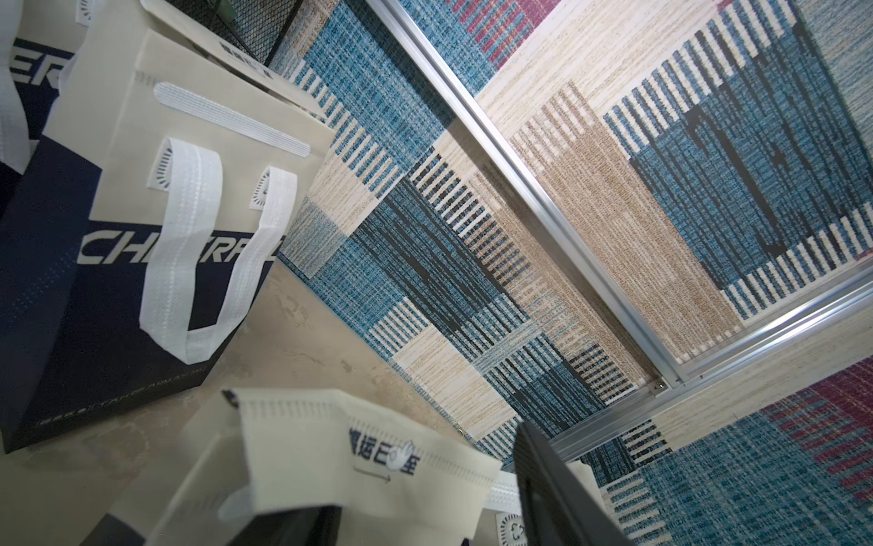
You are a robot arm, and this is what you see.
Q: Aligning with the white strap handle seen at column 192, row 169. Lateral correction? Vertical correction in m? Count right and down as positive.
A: -0.128, -0.060
